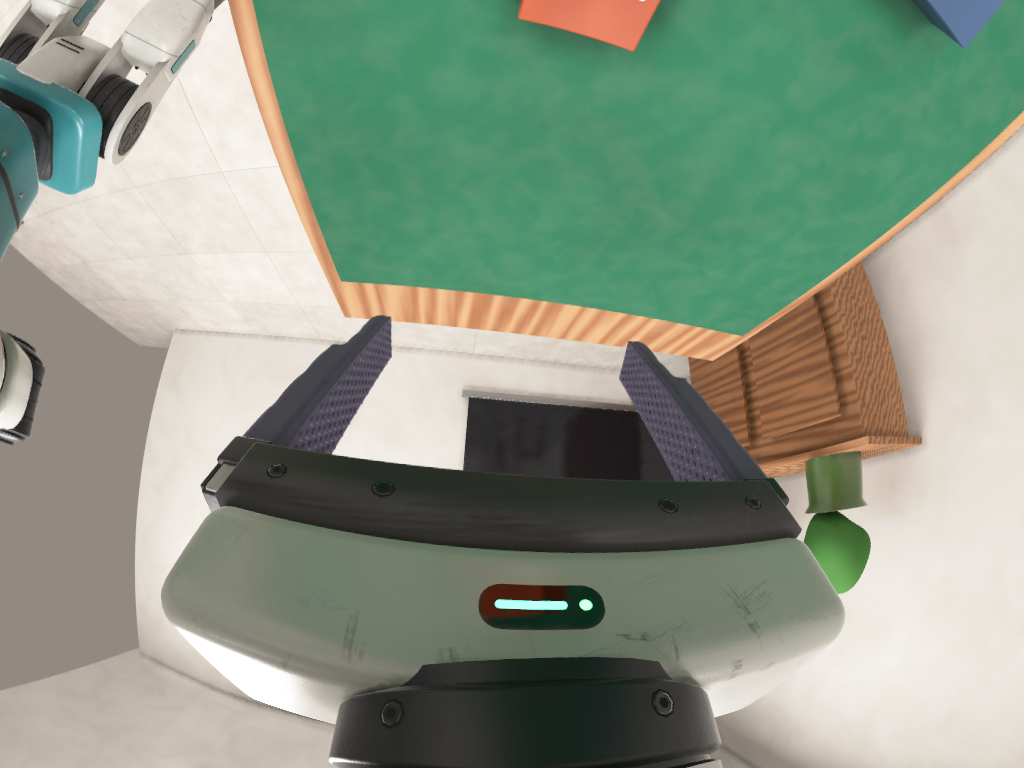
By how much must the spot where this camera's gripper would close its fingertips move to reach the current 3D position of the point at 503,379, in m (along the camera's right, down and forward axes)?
(-0.062, -0.014, 2.689)

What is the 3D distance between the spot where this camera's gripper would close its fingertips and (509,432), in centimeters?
257.7

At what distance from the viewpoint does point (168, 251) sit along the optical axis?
5.093 ft

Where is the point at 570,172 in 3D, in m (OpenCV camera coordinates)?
(0.065, -0.236, 0.384)

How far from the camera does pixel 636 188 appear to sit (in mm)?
396

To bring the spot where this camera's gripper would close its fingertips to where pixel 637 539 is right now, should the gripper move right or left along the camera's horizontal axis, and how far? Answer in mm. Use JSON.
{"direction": "right", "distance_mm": 25}

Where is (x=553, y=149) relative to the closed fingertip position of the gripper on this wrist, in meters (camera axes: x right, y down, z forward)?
(0.045, -0.227, 0.147)

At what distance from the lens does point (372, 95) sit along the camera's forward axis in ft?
0.936

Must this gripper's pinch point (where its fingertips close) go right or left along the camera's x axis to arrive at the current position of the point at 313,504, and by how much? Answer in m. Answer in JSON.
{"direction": "left", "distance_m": 0.036}

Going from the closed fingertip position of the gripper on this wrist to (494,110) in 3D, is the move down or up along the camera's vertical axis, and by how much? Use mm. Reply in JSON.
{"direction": "up", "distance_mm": 246}

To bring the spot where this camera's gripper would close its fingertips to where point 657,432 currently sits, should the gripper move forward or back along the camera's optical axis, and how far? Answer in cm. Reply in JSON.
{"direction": "back", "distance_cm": 4.9}

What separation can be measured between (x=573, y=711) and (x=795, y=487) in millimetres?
2463

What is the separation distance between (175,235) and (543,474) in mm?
2825

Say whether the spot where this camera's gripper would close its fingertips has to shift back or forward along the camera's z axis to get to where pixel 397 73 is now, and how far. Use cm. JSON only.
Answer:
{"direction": "forward", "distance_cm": 5.7}

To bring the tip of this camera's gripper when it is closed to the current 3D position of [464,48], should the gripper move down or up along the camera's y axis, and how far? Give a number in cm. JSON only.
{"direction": "up", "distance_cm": 26.9}

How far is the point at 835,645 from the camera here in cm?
115.5

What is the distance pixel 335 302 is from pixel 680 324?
83.52 inches

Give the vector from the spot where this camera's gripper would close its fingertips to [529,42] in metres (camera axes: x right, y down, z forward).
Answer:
(0.016, -0.269, 0.029)

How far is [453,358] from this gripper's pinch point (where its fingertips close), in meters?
2.720

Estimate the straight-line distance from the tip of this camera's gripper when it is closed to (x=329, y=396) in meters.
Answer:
0.107
